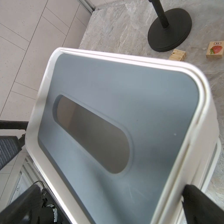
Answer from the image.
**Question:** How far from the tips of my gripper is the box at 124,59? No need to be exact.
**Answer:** ~4 in

